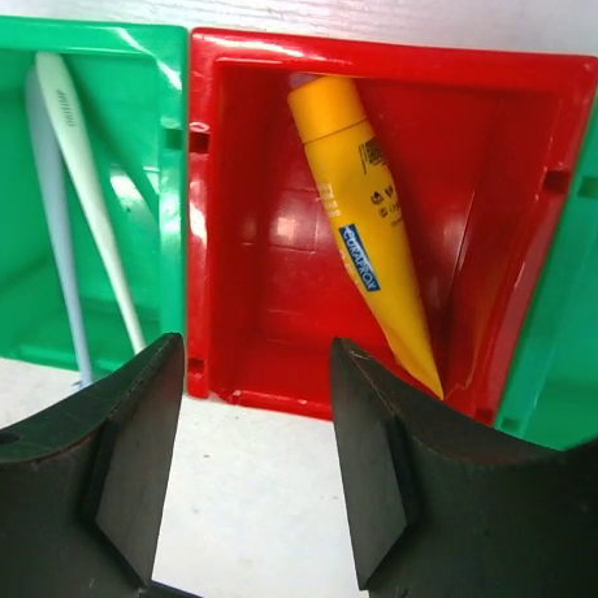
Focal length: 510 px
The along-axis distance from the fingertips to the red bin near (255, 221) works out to 4 inches.
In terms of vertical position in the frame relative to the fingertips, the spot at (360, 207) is further up.
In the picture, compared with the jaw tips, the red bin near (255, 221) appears higher.
